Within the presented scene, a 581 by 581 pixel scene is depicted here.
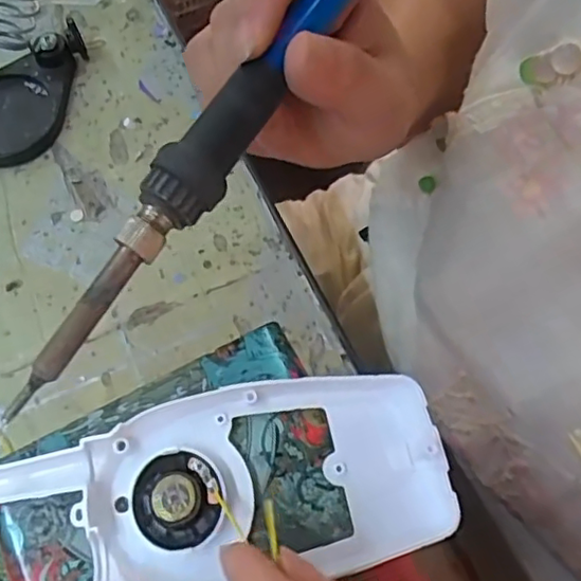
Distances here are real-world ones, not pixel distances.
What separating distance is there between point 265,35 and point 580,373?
166 millimetres

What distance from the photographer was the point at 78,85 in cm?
37.6

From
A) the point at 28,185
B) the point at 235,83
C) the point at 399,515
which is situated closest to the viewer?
the point at 235,83

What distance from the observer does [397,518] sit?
207mm

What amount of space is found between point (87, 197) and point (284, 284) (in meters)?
0.125

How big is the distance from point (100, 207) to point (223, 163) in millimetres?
192

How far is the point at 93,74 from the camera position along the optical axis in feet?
1.244

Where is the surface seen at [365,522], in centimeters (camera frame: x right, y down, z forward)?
(2.2, 7.1, 20.8)

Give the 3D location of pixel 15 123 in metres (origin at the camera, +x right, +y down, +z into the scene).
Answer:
(-0.170, -0.103, 0.358)

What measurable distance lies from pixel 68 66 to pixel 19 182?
0.275 ft

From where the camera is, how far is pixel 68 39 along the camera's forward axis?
0.362 m

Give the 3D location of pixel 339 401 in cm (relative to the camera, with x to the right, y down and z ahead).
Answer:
(1.5, 3.7, 21.9)

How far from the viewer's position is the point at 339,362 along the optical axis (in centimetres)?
32.6

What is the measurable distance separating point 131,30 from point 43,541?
31.9cm

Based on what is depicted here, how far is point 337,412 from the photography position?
0.219 metres

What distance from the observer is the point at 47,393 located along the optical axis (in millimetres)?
309

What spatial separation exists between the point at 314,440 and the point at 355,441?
0.047ft

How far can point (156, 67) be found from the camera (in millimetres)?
385

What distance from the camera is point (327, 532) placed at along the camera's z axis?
212mm

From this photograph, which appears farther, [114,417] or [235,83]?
[114,417]

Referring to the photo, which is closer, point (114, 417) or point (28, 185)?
point (114, 417)

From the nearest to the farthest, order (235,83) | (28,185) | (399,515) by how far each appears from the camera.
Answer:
1. (235,83)
2. (399,515)
3. (28,185)
